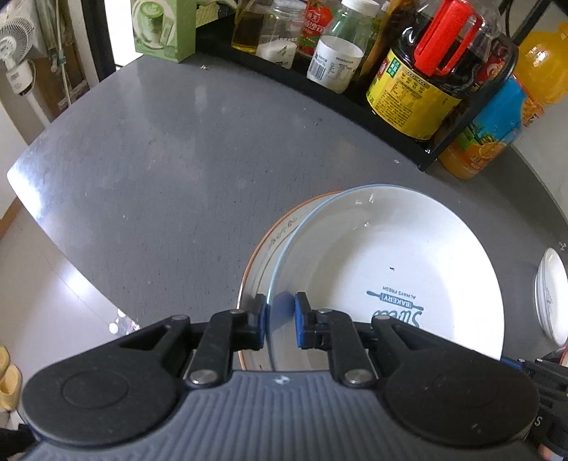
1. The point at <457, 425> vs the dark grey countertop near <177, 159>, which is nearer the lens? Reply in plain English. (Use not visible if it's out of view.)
That's the point at <457, 425>.
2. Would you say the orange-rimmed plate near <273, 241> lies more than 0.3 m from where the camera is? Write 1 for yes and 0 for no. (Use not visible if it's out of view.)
0
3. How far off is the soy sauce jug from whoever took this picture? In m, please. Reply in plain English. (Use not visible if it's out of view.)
Approximately 0.202 m.
